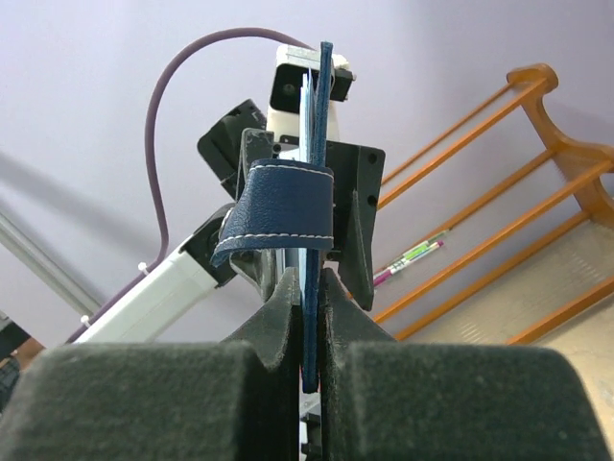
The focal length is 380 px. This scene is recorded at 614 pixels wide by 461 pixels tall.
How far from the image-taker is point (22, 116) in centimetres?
61.7

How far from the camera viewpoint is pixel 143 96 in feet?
2.028

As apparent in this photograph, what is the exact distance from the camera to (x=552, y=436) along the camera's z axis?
2.9 centimetres

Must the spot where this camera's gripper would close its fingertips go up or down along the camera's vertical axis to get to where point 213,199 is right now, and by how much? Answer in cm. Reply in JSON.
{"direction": "up", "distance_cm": 8.0}

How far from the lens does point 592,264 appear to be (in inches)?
22.99

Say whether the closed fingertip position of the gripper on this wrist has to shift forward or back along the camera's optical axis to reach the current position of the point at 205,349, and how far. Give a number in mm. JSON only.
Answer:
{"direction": "back", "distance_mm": 115}

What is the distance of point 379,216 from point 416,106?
20.2 cm

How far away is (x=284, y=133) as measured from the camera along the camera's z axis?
286mm

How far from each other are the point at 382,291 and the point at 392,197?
188mm

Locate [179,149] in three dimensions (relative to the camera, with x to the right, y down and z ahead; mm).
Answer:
(-228, -147, 641)

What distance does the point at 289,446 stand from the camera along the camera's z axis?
0.072m

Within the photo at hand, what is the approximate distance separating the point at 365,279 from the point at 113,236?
0.601 meters

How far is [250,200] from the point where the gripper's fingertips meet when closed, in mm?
55

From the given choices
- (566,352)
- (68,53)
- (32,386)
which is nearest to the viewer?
(32,386)

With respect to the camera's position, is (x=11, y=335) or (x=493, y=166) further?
(x=11, y=335)

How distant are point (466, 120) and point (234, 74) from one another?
38.3cm

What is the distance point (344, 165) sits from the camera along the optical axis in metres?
0.280

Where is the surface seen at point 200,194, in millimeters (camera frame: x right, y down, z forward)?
(-200, -72, 663)

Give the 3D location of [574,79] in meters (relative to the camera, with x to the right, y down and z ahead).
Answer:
(0.457, -0.273, 0.651)

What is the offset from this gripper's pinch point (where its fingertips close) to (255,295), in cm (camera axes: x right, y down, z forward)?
(-11.1, 10.0, 58.4)

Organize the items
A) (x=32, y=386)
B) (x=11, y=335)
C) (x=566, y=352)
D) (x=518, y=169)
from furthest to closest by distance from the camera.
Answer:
(x=11, y=335), (x=518, y=169), (x=566, y=352), (x=32, y=386)

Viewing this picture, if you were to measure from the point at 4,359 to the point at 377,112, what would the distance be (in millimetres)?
1153

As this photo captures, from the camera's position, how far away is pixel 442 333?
2.245 ft

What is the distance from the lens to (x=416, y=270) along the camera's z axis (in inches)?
25.31

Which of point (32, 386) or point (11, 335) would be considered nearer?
point (32, 386)

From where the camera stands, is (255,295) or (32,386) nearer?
(32,386)

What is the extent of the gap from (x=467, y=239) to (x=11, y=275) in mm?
993
